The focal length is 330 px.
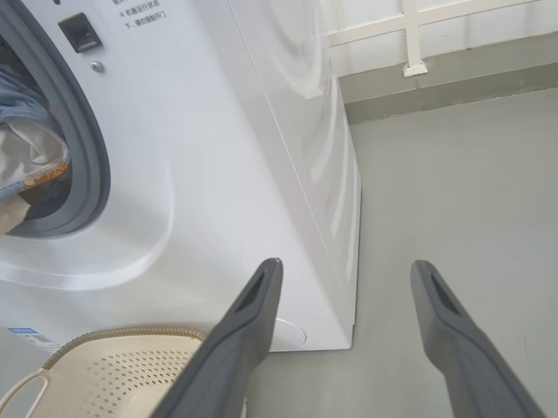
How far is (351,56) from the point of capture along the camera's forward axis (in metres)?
1.05

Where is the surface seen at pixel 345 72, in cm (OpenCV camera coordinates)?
(22.4, -46.0, 109.3)

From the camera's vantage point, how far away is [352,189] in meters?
0.61

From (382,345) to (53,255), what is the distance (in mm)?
444

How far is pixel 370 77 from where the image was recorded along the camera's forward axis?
1.04 metres

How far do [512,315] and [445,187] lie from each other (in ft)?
1.04

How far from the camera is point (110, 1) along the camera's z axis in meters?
0.21

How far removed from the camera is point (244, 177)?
27.6 centimetres

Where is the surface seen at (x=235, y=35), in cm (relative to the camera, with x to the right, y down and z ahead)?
(-3.0, -12.4, 24.3)

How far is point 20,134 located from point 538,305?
645 millimetres

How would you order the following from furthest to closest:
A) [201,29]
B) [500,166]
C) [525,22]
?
[525,22] > [500,166] > [201,29]

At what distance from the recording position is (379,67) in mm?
1054

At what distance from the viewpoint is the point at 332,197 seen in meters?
0.45

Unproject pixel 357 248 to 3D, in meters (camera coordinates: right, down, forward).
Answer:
(0.145, 0.074, 0.591)

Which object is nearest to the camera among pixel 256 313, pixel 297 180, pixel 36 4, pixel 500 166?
pixel 256 313

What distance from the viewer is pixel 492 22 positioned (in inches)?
37.52

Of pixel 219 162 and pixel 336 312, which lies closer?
pixel 219 162

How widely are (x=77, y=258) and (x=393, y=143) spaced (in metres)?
0.72

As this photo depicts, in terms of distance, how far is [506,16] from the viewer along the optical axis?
3.058 ft

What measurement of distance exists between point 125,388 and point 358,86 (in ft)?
3.13

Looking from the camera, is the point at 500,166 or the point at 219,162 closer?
the point at 219,162

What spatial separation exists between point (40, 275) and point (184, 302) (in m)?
0.20
